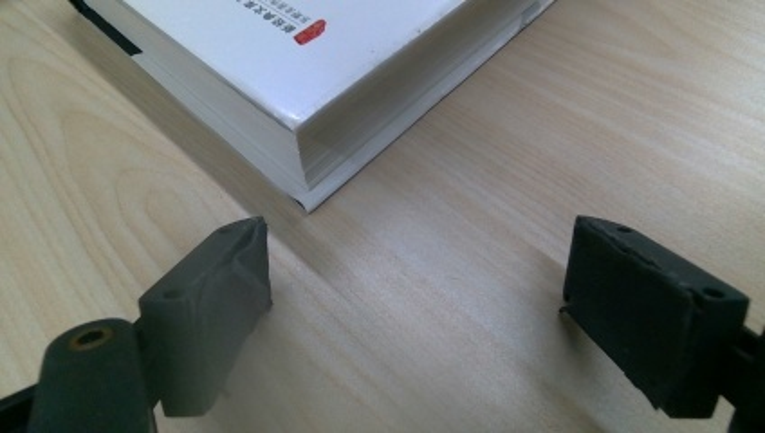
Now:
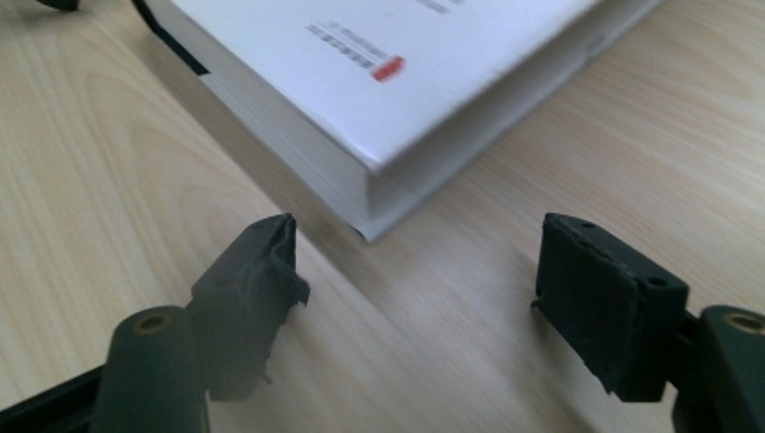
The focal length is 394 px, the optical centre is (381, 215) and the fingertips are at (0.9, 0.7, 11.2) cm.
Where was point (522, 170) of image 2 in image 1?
[459, 133]
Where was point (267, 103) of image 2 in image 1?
[195, 75]
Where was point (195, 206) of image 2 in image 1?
[131, 187]
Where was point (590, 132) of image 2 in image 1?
[523, 94]
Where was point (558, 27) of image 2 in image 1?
out of view
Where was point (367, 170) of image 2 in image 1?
[292, 133]
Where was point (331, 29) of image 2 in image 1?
out of view
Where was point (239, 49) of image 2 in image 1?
[160, 19]
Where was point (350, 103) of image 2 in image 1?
[272, 67]
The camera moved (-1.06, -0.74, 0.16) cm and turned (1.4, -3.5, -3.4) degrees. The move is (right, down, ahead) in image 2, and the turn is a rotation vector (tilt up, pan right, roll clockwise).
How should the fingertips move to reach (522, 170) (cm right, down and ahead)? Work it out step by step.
Match in image 1: (459, 133)
Lens distortion: small
Corrected for the turn = (459, 133) rotated by (-1.4, 3.5, 3.4) degrees = (488, 147)
Shift in x = 488 - 522 = -34 px
Pixels from centre = 488 - 381 = 107 px
Depth = (focal length × move right - pixels from centre × move ahead) / shift = (394 × (-1.06) - 107 × 0.16) / (-34) = (-417.64 - 17.12) / (-34) = -434.76 / (-34) = 12.8 cm
Right of the camera = (x - centre x) × depth / focal length = (522 - 381) × 12.8 / 394 = 4.6 cm
Down from the camera = (y - centre y) × depth / focal length = (170 - 215) × 12.8 / 394 = -1.5 cm
Offset = (right, down, depth) - fingertips = (4.6, -1.5, 12.8) - (0.9, 0.7, 11.2) = (3.7, -2.2, 1.6) cm
Would the fingertips close on that exact spot? no
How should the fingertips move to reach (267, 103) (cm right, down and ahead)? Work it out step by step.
Match in image 1: (195, 75)
Lens distortion: small
Corrected for the turn = (195, 75) rotated by (-1.4, 3.5, 3.4) degrees = (233, 79)
Shift in x = 233 - 267 = -34 px
Pixels from centre = 233 - 381 = -148 px
Depth = (focal length × move right - pixels from centre × move ahead) / shift = (394 × (-1.06) - (-148) × 0.16) / (-34) = (-417.64 - (-23.68)) / (-34) = -393.96 / (-34) = 11.6 cm
Right of the camera = (x - centre x) × depth / focal length = (267 - 381) × 11.6 / 394 = -3.4 cm
Down from the camera = (y - centre y) × depth / focal length = (103 - 215) × 11.6 / 394 = -3.3 cm
Offset = (right, down, depth) - fingertips = (-3.4, -3.3, 11.6) - (0.9, 0.7, 11.2) = (-4.3, -4.0, 0.4) cm
Would the fingertips close on that exact spot? no
